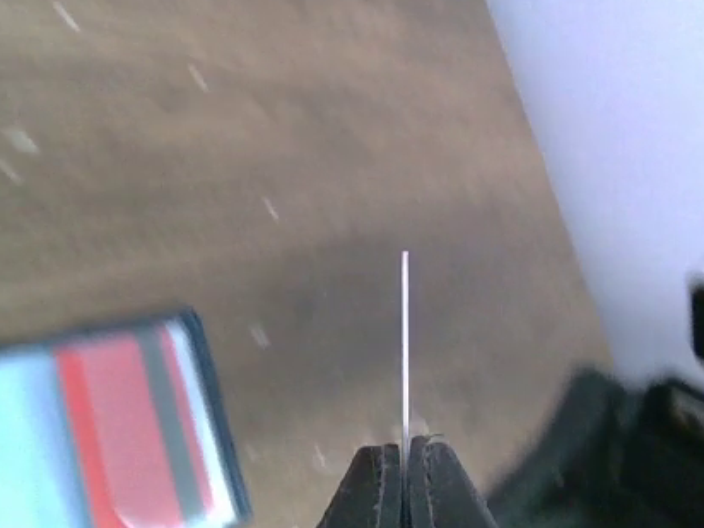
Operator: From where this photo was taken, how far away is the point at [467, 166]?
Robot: 59.6 cm
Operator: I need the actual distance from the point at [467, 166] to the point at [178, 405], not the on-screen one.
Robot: 37.3 cm
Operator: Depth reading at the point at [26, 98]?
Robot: 30.5 cm
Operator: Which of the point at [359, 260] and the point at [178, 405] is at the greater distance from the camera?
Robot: the point at [359, 260]
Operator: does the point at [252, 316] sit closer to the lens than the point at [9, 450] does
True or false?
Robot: false
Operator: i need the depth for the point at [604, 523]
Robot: 24.7 cm
